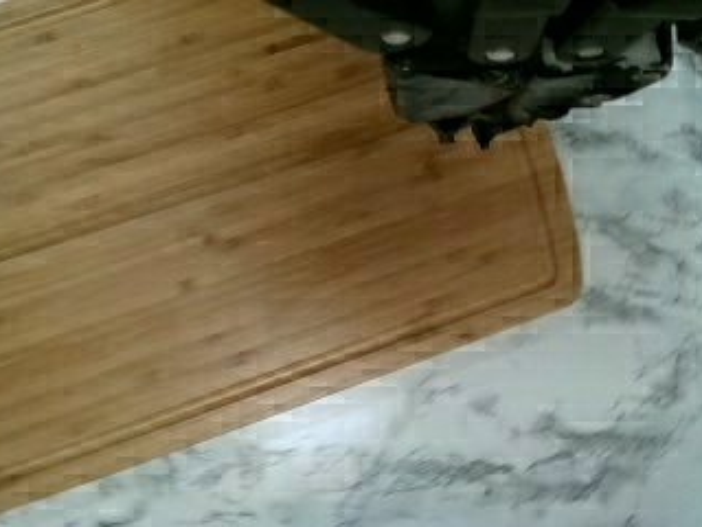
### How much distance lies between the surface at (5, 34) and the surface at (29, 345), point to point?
about 7.6 inches

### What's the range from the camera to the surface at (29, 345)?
about 15.3 inches

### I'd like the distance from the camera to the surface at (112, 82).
about 16.2 inches

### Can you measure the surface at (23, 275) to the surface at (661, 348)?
about 15.3 inches

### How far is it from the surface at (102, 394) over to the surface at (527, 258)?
about 10.3 inches

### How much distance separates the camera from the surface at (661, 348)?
about 16.8 inches

